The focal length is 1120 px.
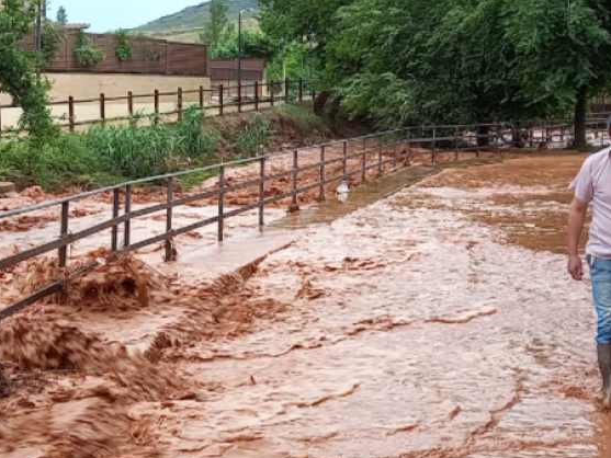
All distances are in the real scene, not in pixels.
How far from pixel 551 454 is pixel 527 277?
19.7ft

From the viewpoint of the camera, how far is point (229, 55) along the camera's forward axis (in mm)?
71902

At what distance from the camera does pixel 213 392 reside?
23.2ft

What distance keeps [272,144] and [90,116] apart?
830 centimetres

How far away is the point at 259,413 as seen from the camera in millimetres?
6605

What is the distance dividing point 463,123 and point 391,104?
2327 millimetres

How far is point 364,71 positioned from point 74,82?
1185 cm

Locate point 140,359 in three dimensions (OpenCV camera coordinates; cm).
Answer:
(-107, 86, 724)

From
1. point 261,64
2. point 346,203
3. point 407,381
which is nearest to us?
point 407,381

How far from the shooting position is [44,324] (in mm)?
6979

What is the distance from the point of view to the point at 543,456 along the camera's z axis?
19.6ft

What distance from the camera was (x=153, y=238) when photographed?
10.3 m

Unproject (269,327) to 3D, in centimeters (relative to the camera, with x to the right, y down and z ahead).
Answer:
(-30, 81, 924)

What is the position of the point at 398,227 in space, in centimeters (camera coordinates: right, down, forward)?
(133, -2, 1636)

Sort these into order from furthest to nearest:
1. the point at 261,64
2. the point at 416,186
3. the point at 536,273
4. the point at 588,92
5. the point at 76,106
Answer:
the point at 261,64 > the point at 76,106 > the point at 588,92 > the point at 416,186 > the point at 536,273

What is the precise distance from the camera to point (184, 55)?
4959 cm

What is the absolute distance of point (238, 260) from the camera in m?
12.3

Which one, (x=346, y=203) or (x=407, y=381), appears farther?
(x=346, y=203)

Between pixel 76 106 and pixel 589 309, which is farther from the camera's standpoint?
pixel 76 106

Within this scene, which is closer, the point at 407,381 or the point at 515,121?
the point at 407,381

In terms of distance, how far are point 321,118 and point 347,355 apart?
3385 cm

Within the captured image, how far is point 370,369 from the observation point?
25.6ft

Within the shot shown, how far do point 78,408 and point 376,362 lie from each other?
2.68 metres
